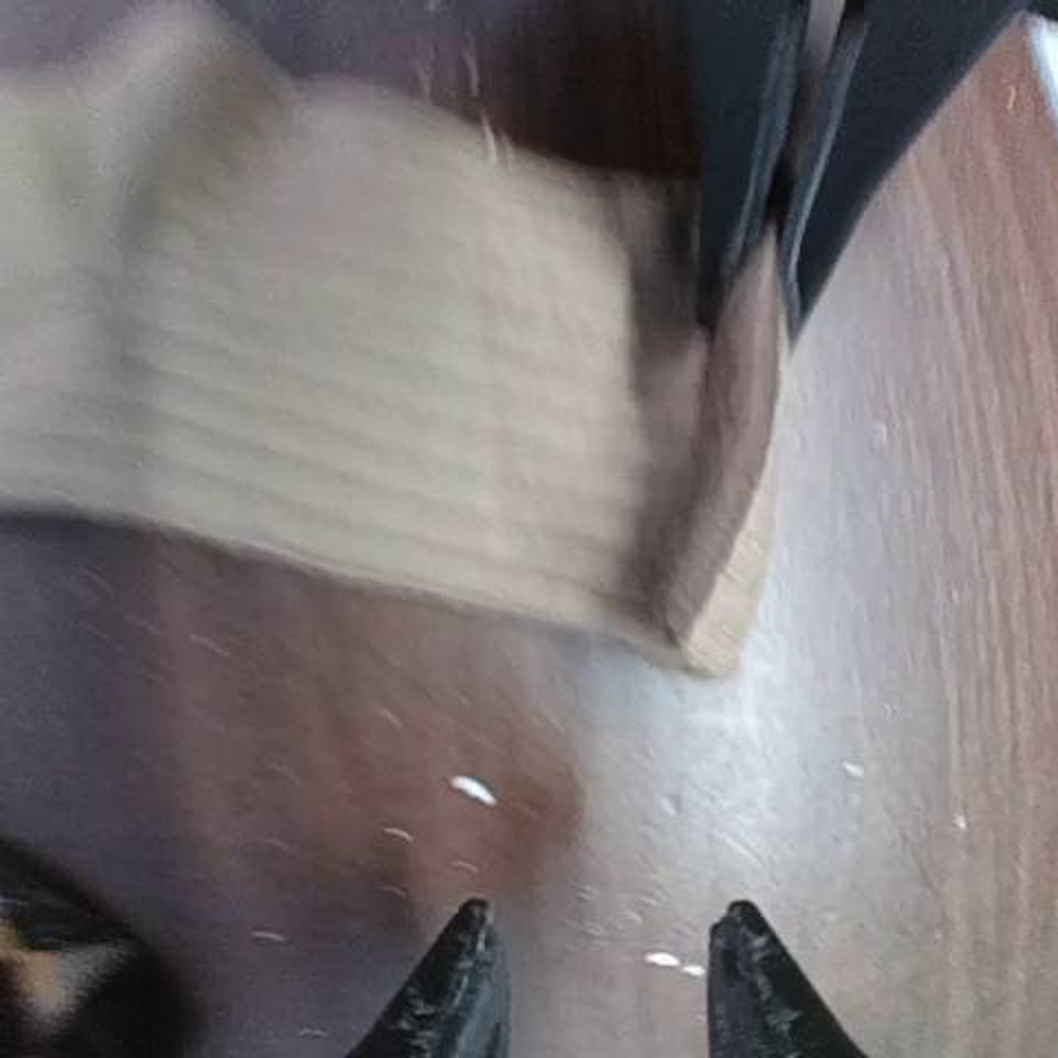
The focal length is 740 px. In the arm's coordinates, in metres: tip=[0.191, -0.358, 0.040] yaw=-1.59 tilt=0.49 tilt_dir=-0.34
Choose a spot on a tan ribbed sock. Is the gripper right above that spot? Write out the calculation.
Tan ribbed sock: pixel (201, 296)
Where the gripper would land: (579, 857)
Gap right in the image ~ -0.066 m
Gap up in the image ~ 0.098 m
Image right, in the arm's axes = (cos(yaw), sin(yaw)) = (cos(-1.59), sin(-1.59)) = (-0.019, -1.000)
Image up, in the arm's axes = (-sin(yaw), cos(yaw)) = (1.000, -0.019)
Move = gap right * image right + gap up * image up = -0.066 * (-0.019, -1.000) + 0.098 * (1.000, -0.019) = (0.099, 0.064) m
New position = tip + move = (0.191, -0.358) + (0.099, 0.064) = (0.290, -0.294) m
Length of the move = sqrt(0.099**2 + 0.064**2) = 0.118 m
Lined up (within 0.02 m)? 0.118 >= 0.02, so no
